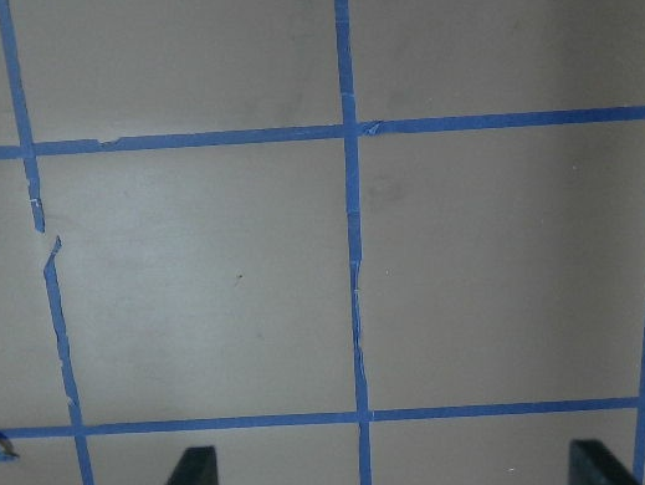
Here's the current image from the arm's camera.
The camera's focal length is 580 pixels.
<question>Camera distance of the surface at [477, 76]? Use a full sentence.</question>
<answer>From the lens, the surface at [477, 76] is about 421 mm away.</answer>
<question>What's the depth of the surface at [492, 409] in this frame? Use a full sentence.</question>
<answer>Relative to the camera, the surface at [492, 409] sits at a depth of 483 mm.</answer>
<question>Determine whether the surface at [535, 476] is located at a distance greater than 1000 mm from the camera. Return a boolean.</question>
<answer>false</answer>
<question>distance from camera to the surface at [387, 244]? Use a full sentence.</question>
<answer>The surface at [387, 244] appears at a camera distance of 454 mm.</answer>
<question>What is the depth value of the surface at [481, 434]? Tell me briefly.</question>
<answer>The surface at [481, 434] is at a depth of 489 mm.</answer>
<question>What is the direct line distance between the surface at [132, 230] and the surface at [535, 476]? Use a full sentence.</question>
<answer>Taking depth into account, the surface at [132, 230] and the surface at [535, 476] are 399 mm apart.</answer>
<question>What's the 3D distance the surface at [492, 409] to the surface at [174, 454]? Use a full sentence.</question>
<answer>The segment joining the surface at [492, 409] and the surface at [174, 454] has a length of 277 mm.</answer>
